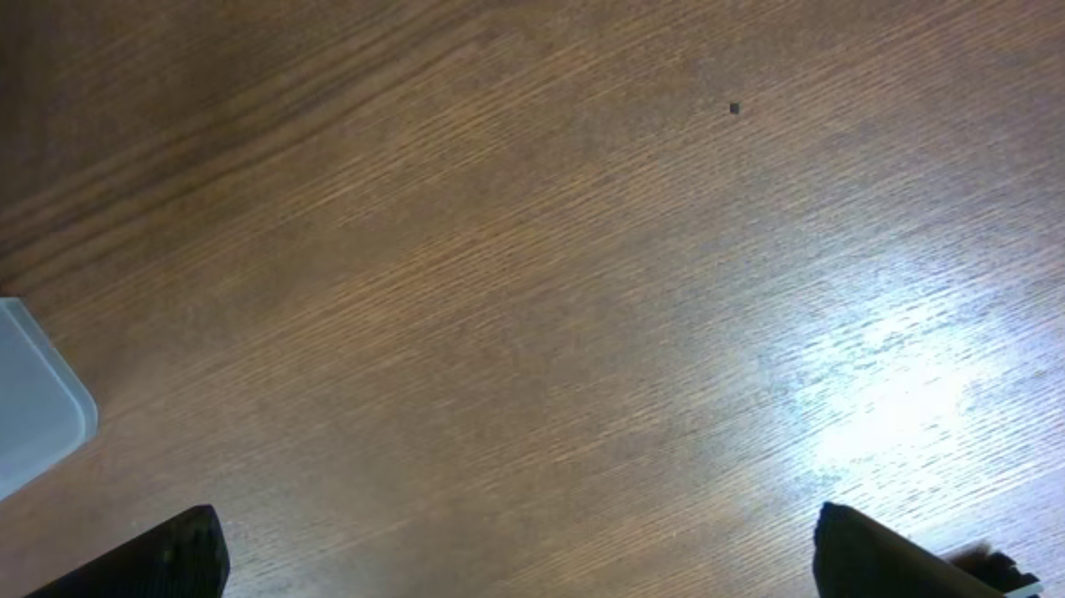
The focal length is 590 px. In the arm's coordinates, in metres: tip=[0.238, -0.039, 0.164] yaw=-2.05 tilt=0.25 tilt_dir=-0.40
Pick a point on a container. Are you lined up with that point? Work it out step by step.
Container: at (15, 414)
Where the gripper would land: (517, 331)
Offset right in the picture ≈ -0.242 m
Offset up in the picture ≈ -0.041 m
Picture right, in the arm's axes = (cos(yaw), sin(yaw)) = (cos(-2.05), sin(-2.05)) = (-0.461, -0.887)
Picture up, in the arm's axes = (-sin(yaw), cos(yaw)) = (0.887, -0.461)
Move = offset right × picture right + offset up × picture up = -0.242 × (-0.461, -0.887) + (-0.041) × (0.887, -0.461) = (0.075, 0.234) m
Target = tip + move = (0.238, -0.039) + (0.075, 0.234) = (0.313, 0.195) m
Distance to move = √(0.075² + 0.234²) = 0.246 m
Lined up (within 0.02 m)? 0.246 ≥ 0.02, so no
